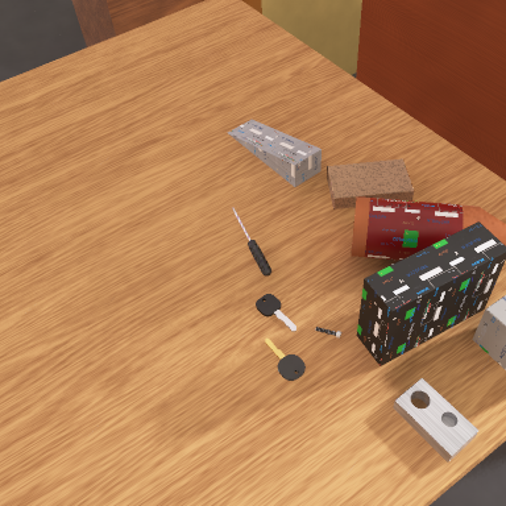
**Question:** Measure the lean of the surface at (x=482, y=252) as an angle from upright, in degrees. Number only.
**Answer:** 90

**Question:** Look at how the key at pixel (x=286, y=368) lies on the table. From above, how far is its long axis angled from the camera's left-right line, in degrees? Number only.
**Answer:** 54

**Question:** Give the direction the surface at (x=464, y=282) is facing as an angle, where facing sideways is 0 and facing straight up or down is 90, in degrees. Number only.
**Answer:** 0

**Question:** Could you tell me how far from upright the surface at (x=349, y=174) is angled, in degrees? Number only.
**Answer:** 90

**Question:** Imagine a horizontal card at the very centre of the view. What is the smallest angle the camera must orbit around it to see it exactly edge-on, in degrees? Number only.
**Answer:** 51

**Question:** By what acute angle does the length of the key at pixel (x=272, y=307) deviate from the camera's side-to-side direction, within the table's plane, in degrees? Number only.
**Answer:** 50

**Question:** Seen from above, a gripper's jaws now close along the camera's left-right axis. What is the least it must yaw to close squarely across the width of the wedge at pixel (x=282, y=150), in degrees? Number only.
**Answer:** 33

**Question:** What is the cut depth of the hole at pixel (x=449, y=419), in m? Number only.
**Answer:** 0.01

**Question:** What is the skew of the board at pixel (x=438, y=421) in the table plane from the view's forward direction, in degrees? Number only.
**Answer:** 33

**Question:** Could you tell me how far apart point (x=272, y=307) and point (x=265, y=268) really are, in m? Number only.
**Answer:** 0.05

